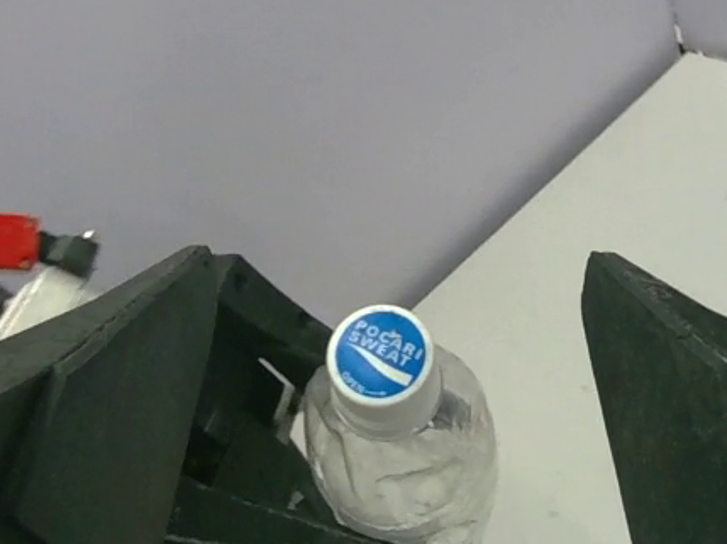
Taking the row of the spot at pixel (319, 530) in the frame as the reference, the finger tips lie above it.
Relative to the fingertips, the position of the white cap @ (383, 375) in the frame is lower.
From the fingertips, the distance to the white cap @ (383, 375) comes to 5.7 cm.
